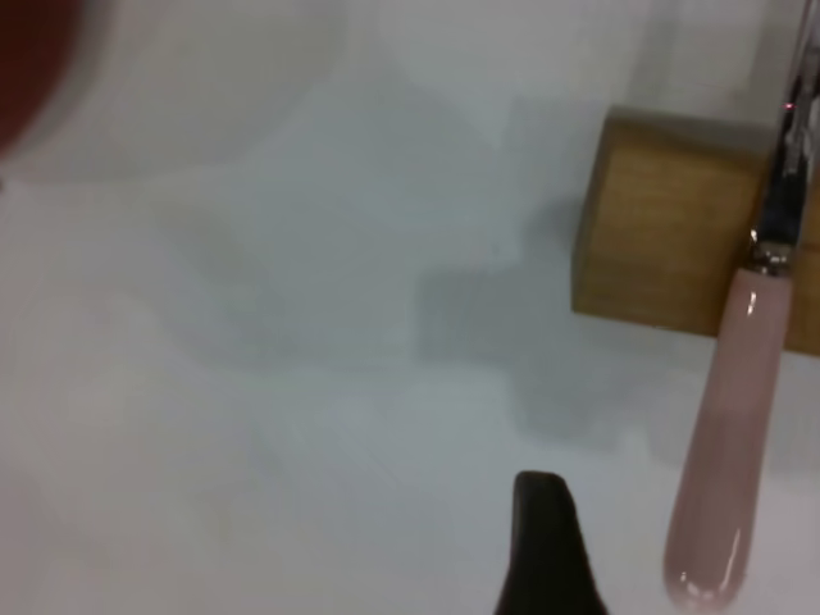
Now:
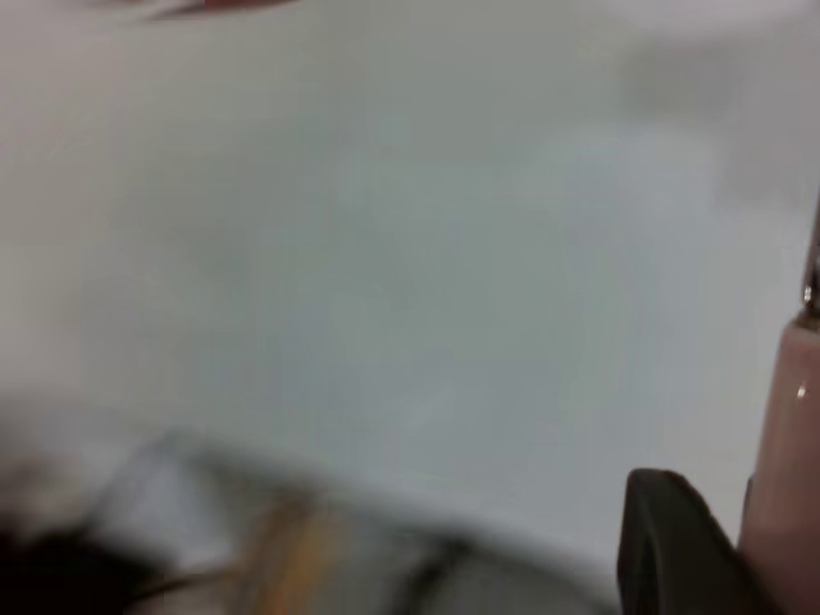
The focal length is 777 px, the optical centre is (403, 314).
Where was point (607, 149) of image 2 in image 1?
[211, 393]
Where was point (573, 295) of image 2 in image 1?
[187, 553]
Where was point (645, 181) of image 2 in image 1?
[257, 432]
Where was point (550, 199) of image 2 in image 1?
[149, 442]
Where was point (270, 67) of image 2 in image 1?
out of view
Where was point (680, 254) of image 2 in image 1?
[303, 514]
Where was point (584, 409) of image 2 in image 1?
out of view
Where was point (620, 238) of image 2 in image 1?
[236, 493]
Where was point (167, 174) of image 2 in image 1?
out of view
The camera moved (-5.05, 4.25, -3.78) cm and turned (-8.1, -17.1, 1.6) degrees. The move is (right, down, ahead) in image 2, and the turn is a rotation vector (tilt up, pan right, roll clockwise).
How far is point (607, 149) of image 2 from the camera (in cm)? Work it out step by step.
Match in image 1: (211, 393)
Lens distortion: small
Corrected for the turn = (211, 393) rotated by (8.1, 17.1, -1.6) degrees = (448, 283)
Disparity in x = 448 - 607 = -159 px
Pixels from centre = 448 - 403 = 45 px
Depth = (focal length * move right - pixels from centre * move ahead) / disparity = (777 * (-5.05) - 45 * (-3.78)) / (-159) = (-3923.85 - (-170.1)) / (-159) = -3753.75 / (-159) = 23.6 cm
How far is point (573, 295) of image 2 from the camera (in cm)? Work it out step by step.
Match in image 1: (187, 553)
Lens distortion: small
Corrected for the turn = (187, 553) rotated by (8.1, 17.1, -1.6) degrees = (432, 433)
Disparity in x = 432 - 573 = -141 px
Pixels from centre = 432 - 403 = 29 px
Depth = (focal length * move right - pixels from centre * move ahead) / disparity = (777 * (-5.05) - 29 * (-3.78)) / (-141) = (-3923.85 - (-109.62)) / (-141) = -3814.23 / (-141) = 27.1 cm
